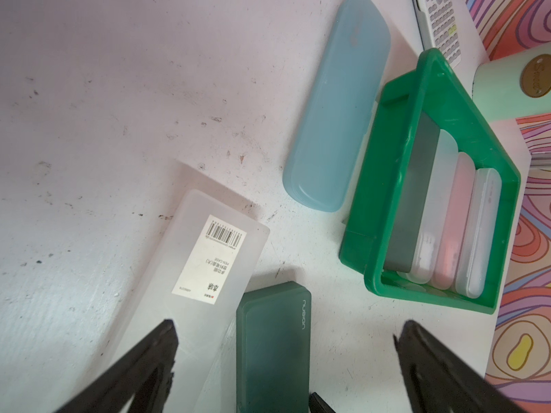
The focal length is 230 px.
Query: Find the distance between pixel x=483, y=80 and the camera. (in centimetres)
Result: 39.8 cm
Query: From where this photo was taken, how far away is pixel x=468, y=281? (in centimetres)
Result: 37.8 cm
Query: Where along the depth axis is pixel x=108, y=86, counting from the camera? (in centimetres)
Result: 15.4 cm
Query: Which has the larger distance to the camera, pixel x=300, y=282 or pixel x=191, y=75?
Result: pixel x=300, y=282
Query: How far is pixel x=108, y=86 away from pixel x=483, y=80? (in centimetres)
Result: 56.3 cm
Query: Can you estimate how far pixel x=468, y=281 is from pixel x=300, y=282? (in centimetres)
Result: 33.0 cm
